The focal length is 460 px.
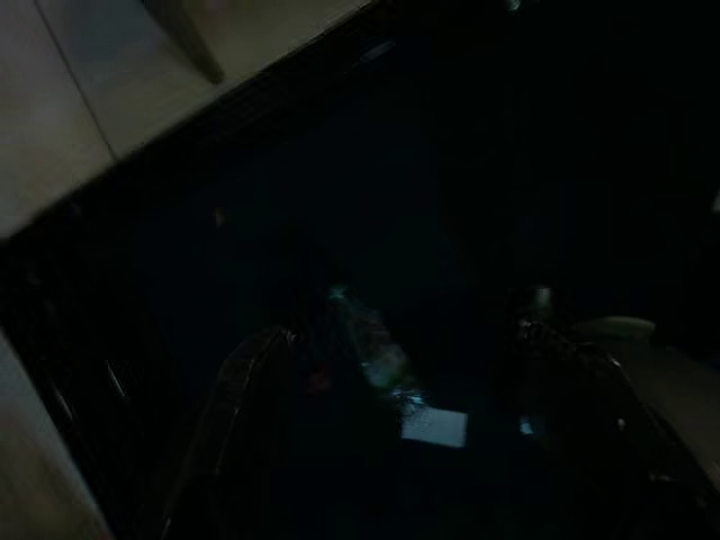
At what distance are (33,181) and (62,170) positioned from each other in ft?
0.21

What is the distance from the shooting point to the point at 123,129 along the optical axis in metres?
0.79

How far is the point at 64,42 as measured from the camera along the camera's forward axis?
78.6cm

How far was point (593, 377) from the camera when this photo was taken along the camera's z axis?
0.08 metres

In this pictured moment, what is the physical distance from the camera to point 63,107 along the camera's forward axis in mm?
802

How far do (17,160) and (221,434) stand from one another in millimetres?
998

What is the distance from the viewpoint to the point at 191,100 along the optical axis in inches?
29.61

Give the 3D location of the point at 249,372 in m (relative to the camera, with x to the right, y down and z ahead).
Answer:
(-0.021, 0.019, 0.084)

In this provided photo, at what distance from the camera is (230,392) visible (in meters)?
0.08

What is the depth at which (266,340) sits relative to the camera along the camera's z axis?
9.5 cm

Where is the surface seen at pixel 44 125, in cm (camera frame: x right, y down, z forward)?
(-57.1, -25.9, 81.2)

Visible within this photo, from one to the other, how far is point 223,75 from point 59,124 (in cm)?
33.1

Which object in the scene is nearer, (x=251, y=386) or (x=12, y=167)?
(x=251, y=386)

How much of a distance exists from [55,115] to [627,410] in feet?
3.24

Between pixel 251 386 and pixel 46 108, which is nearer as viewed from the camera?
pixel 251 386

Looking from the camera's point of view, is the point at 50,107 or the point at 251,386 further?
the point at 50,107

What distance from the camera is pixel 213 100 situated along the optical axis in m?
0.73

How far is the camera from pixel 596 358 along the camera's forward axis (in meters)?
0.09

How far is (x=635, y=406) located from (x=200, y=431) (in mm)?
70

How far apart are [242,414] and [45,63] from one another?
98.1 centimetres

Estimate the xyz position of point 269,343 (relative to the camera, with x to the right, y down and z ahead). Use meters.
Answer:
(-0.019, 0.015, 0.093)
